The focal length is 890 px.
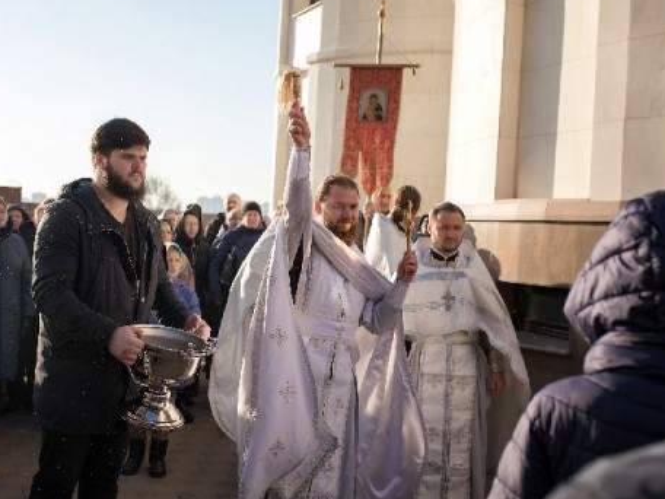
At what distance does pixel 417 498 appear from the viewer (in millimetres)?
5659

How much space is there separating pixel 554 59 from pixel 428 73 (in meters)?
8.59

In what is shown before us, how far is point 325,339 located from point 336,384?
251mm

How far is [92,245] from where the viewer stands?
3807mm

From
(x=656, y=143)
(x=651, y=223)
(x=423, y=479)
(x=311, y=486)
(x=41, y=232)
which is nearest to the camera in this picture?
(x=651, y=223)

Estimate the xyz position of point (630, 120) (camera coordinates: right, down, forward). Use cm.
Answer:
(231, -100, 693)

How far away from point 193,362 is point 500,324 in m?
2.62

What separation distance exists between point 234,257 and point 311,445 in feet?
16.6

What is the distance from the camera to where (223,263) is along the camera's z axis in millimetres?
9766

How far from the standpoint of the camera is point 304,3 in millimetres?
20898

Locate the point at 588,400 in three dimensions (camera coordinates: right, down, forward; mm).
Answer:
(541, 319, 1892)

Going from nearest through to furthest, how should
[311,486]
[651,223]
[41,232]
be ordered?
[651,223]
[41,232]
[311,486]

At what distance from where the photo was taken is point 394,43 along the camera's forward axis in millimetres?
16773

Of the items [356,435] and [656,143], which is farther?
[656,143]

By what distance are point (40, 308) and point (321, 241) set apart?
166cm

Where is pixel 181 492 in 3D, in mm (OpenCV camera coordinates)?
(-1046, 1683, 6125)

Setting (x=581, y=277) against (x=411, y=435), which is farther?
(x=411, y=435)

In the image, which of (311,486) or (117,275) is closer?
(117,275)

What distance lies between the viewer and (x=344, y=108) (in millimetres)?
17236

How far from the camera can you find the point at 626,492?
91 cm

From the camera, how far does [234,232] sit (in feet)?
31.9

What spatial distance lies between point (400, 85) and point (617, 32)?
821 cm

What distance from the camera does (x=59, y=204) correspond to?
3.77m
